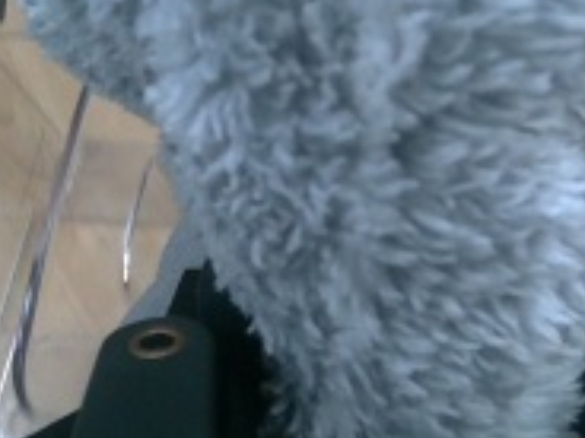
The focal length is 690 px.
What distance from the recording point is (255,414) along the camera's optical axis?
0.081 meters

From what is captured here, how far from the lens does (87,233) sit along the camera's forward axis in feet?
1.071

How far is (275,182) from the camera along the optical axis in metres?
0.067

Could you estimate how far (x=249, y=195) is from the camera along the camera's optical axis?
69 mm

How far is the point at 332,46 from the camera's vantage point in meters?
0.062

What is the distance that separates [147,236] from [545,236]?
0.271 meters

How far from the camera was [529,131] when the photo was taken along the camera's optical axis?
0.063 meters

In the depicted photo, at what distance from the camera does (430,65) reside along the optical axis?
61mm

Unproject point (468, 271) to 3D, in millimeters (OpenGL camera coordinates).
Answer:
(17, -5, -66)

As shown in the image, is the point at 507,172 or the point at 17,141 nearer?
the point at 507,172

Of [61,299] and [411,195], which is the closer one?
[411,195]

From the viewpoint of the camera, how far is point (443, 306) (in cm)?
6.7

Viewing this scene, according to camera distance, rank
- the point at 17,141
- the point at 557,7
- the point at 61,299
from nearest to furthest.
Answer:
1. the point at 557,7
2. the point at 61,299
3. the point at 17,141

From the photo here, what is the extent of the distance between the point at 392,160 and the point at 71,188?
0.297 meters

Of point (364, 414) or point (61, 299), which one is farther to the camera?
point (61, 299)

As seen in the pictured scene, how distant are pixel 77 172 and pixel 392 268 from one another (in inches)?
11.72

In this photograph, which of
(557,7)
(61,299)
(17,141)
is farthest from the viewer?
(17,141)

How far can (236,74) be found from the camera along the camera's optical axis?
65 mm

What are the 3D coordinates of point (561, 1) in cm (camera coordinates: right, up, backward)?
(2.4, 1.9, -5.9)

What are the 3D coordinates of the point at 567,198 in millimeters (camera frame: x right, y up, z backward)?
(26, 2, -65)

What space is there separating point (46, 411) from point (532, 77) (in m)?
0.280

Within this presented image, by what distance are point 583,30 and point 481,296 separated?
27mm
